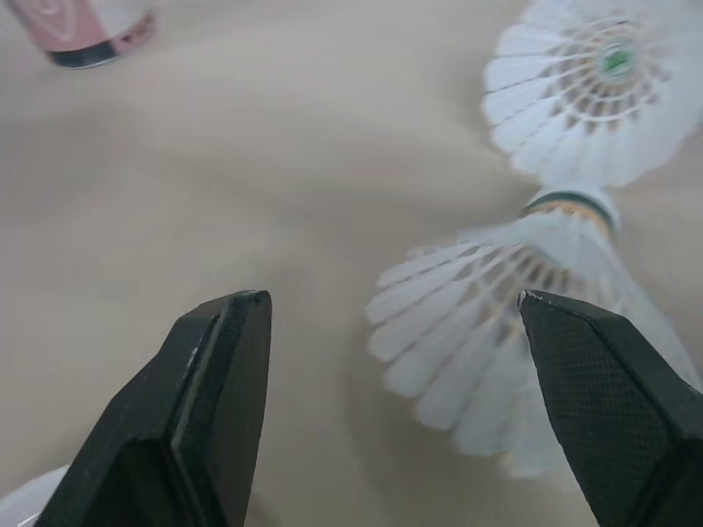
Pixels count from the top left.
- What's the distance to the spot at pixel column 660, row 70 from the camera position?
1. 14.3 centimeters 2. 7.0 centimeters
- 1.
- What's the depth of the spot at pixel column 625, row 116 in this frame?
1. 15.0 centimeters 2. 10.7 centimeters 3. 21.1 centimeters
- 1.
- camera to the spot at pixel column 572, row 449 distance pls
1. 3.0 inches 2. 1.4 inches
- 1.
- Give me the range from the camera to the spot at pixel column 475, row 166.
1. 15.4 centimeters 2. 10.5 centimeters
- 1.
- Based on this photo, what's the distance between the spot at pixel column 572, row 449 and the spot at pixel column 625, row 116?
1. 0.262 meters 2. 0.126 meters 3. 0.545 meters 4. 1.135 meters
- 2.
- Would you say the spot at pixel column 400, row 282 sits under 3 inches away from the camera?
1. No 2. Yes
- 1.
